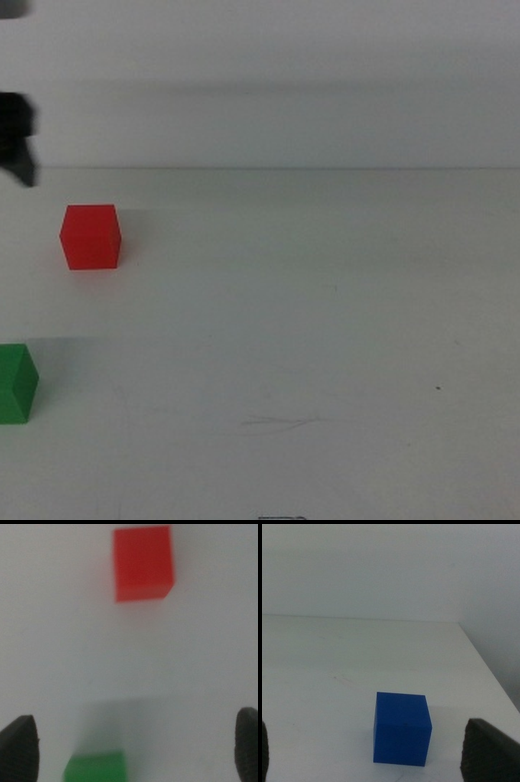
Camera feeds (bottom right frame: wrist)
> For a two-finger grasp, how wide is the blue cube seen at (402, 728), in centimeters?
Around 5.1 centimeters
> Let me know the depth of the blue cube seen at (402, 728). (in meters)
Around 0.286 meters
